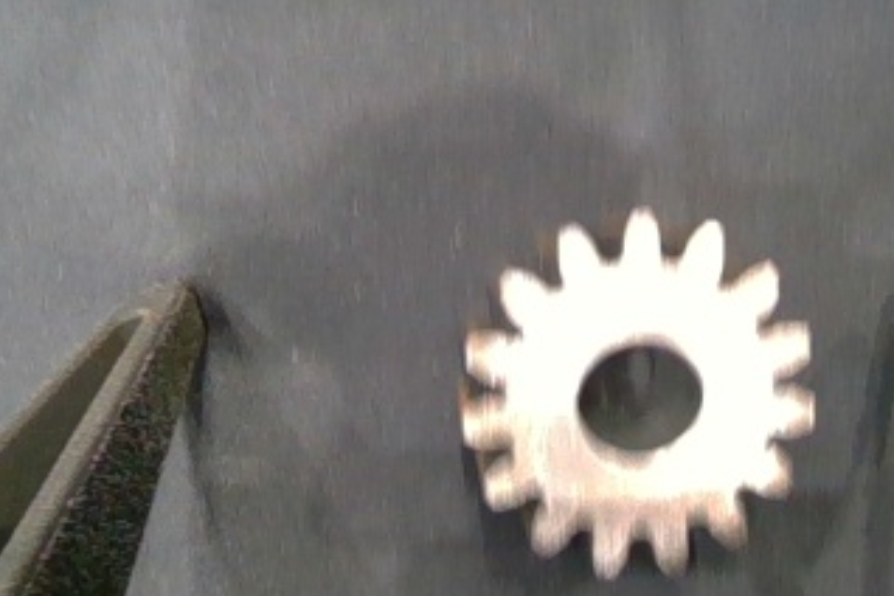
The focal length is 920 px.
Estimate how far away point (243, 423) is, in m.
0.133
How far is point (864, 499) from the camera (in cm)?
13.9
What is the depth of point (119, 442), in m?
0.097
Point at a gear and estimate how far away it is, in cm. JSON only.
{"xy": [625, 496], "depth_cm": 12.7}
